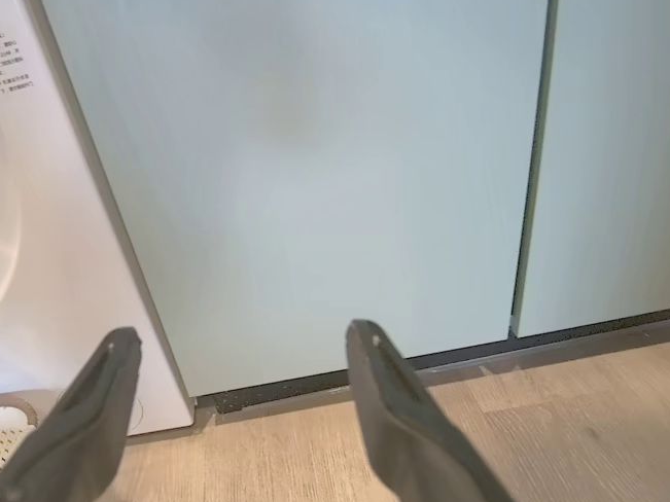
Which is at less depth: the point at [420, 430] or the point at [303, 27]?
point at [420, 430]
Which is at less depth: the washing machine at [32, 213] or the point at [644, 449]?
washing machine at [32, 213]
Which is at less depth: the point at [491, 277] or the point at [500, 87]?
point at [500, 87]
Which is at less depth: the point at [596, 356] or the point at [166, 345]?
point at [166, 345]
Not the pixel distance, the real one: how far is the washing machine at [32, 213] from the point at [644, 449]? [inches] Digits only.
27.6
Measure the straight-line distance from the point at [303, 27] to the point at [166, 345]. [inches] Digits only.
14.5
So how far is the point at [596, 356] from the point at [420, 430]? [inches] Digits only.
29.3
